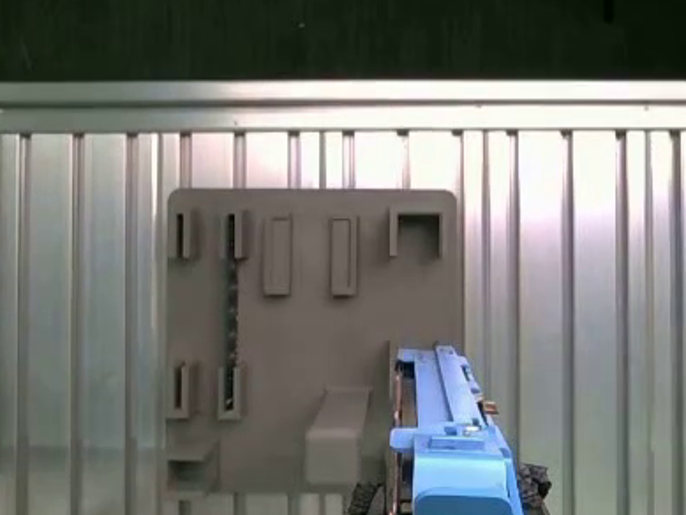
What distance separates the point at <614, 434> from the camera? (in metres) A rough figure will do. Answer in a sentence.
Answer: The z-distance from the camera to the point at <614, 434> is 0.50 m.
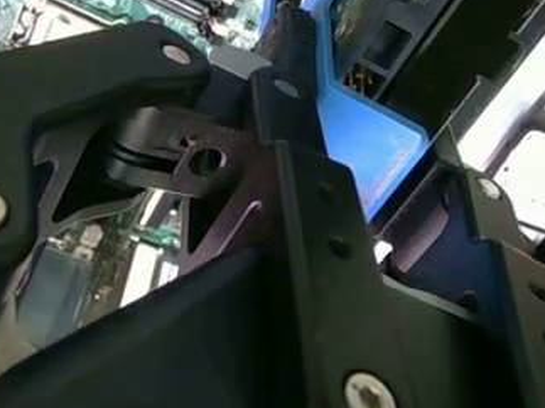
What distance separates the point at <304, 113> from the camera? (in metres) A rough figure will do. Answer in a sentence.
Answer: The z-distance from the camera to the point at <304, 113> is 0.11 m.
